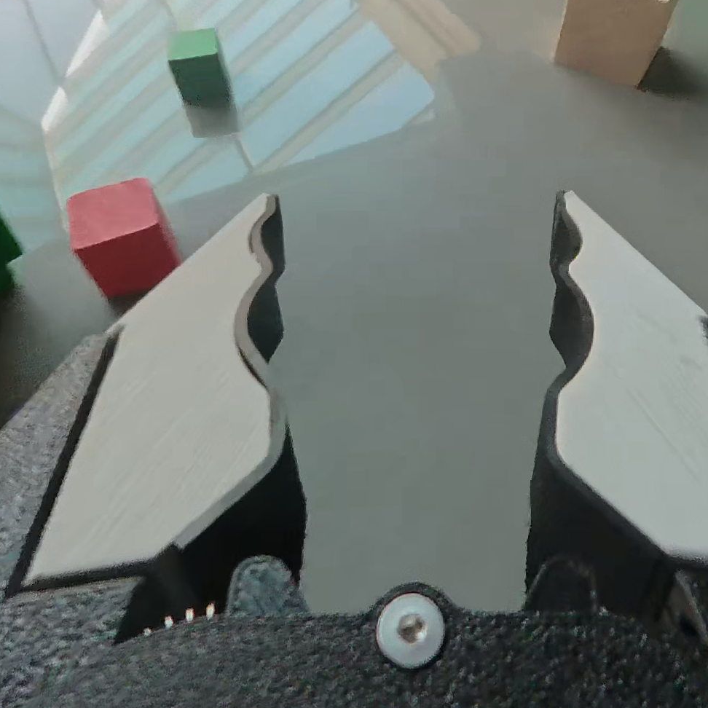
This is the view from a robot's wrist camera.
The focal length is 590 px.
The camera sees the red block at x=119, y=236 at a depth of 9 inches.
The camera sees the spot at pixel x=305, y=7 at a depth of 13 inches.
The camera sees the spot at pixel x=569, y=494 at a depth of 3 inches.
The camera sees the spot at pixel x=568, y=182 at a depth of 10 inches.
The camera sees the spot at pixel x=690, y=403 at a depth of 3 inches.
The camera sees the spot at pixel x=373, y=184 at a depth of 10 inches.
